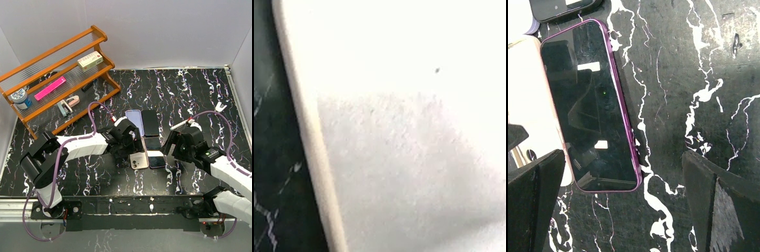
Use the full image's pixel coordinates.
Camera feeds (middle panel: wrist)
Query: I'd like to know how much farther the spot at 489,159 is than the spot at 333,71 from where the camera is. Reply in plain English.
Result: The front-to-back separation from the spot at 333,71 back to the spot at 489,159 is 0.9 in.
Query: Say the depth of the empty case near 438,169. Reply in plain English.
Result: The empty case near 438,169 sits 6.0 in from the camera.
Query: Tell me how far into the scene the spot at 464,12 sits, measured from the camera. Reply in plain English.
Result: The spot at 464,12 appears at a camera distance of 5.5 in.
Query: Let me know the depth of the spot at 380,73. Reply in plain English.
Result: Relative to the camera, the spot at 380,73 sits at a depth of 5.4 in.
Query: Checking: how far is the spot at 337,100 from my camera right now? Reply in plain English.
Result: The z-distance from the camera to the spot at 337,100 is 5.4 in.
